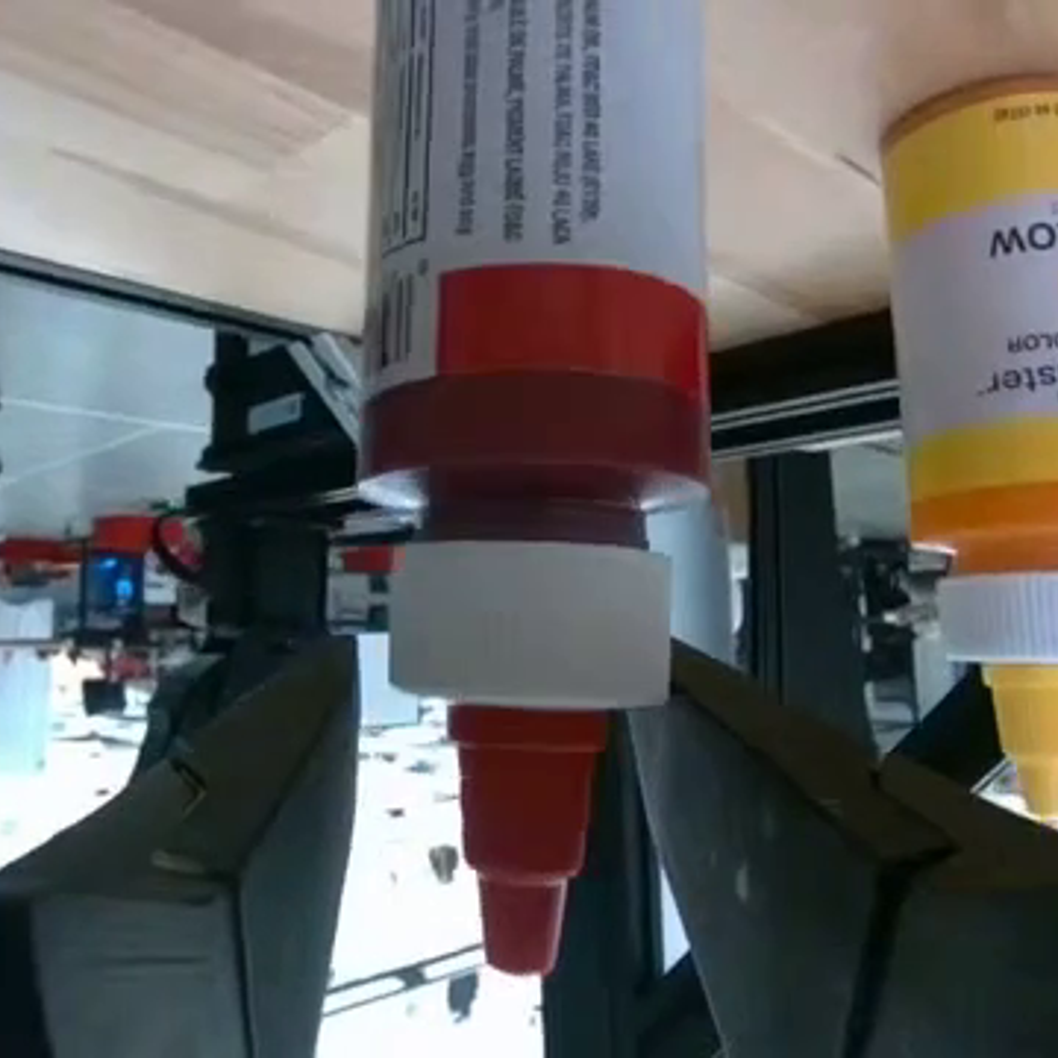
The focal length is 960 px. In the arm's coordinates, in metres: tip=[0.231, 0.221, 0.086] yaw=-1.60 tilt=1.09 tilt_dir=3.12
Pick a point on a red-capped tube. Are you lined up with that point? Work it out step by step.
Red-capped tube: at (533, 295)
Spot straight below the gripper: above the picture
Error right in the picture ≈ -0.001 m
Error up in the picture ≈ 0.024 m, ignoring height (the point only appears below the landing spot because of the viewpoint)
Picture right, in the arm's axes = (cos(yaw), sin(yaw)) = (cos(-1.60), sin(-1.60)) = (-0.029, -1.000)
Picture up, in the arm's axes = (-sin(yaw), cos(yaw)) = (1.000, -0.029)
Move = error right × picture right + error up × picture up = -0.001 × (-0.029, -1.000) + 0.024 × (1.000, -0.029) = (0.024, 0.000) m
Goal = tip + move = (0.231, 0.221) + (0.024, 0.000) = (0.255, 0.221) m
Distance to move = √(0.024² + 0.000²) = 0.024 m
Lined up (within 0.02 m)? 0.024 ≥ 0.02, so no
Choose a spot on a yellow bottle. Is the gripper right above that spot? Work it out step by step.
Yellow bottle: at (1003, 327)
Spot straight below the gripper: above the picture
Error right in the picture ≈ 0.083 m
Error up in the picture ≈ -0.038 m
Picture right, in the arm's axes = (cos(yaw), sin(yaw)) = (cos(-1.60), sin(-1.60)) = (-0.029, -1.000)
Picture up, in the arm's axes = (-sin(yaw), cos(yaw)) = (1.000, -0.029)
Move = error right × picture right + error up × picture up = 0.083 × (-0.029, -1.000) + (-0.038) × (1.000, -0.029) = (-0.040, -0.082) m
Goal = tip + move = (0.231, 0.221) + (-0.040, -0.082) = (0.191, 0.139) m
Distance to move = √((-0.040)² + (-0.082)²) = 0.091 m
Lined up (within 0.02 m)? 0.091 ≥ 0.02, so no
